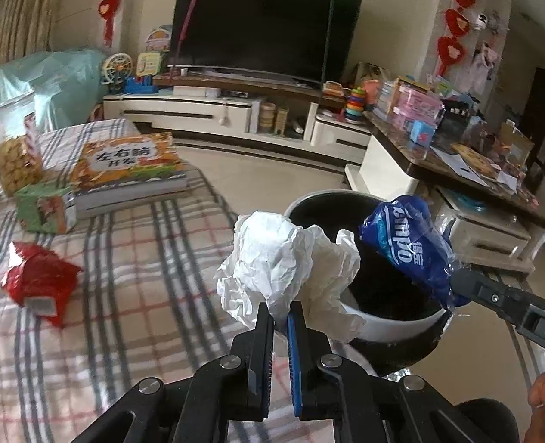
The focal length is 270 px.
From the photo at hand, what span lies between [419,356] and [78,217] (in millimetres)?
389

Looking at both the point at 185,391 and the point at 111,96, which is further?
the point at 111,96

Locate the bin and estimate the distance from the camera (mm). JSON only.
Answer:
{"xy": [388, 326], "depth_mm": 179}

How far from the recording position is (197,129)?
1.622m

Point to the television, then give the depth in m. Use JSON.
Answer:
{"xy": [258, 29], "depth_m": 1.358}

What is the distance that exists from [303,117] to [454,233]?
1.199m

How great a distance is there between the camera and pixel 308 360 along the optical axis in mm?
76

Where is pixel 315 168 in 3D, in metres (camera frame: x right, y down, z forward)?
(0.271, -0.342, 1.654)

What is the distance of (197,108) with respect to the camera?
5.064ft

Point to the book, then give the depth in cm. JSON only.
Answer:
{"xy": [129, 163], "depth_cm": 32.2}

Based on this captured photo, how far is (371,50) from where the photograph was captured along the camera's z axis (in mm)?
1500

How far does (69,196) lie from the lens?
0.232 metres

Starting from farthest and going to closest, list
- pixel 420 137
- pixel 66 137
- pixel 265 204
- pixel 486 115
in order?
1. pixel 486 115
2. pixel 265 204
3. pixel 420 137
4. pixel 66 137

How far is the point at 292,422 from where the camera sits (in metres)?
0.133

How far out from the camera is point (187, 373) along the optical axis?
0.506 feet

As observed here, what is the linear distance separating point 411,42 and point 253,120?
1.322 m

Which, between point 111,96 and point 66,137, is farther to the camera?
point 111,96

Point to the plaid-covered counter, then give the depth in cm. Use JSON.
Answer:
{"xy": [112, 292], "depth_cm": 18.6}

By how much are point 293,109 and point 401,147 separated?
100.1cm

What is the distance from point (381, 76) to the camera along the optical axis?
1.522 metres

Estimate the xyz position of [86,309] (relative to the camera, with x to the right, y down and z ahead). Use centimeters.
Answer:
(-15.3, 6.8, 16.9)
